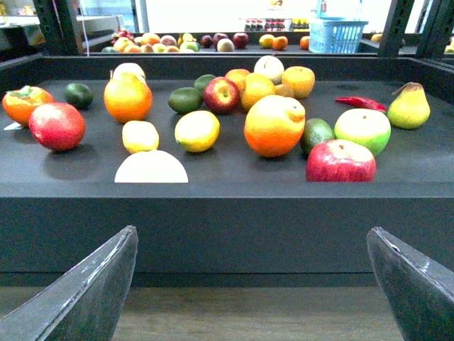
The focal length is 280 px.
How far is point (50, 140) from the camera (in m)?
0.458
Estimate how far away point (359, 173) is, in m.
0.321
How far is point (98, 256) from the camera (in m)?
0.079
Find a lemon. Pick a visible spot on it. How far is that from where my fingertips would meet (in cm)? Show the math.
Where the fingertips would meet: pixel (249, 237), depth ≈ 10.0 cm
Lemon: pixel (197, 129), depth ≈ 46.1 cm
Ahead = object depth - fingertip depth = 46.1 - 10.0 = 36.1 cm
Right of the fingertips ≈ -5.6 cm
Down from the fingertips ≈ -9.5 cm
Distance = sqrt(ahead^2 + right^2 + down^2) = sqrt(36.1^2 + (-5.6)^2 + (-9.5)^2) = 37.7 cm
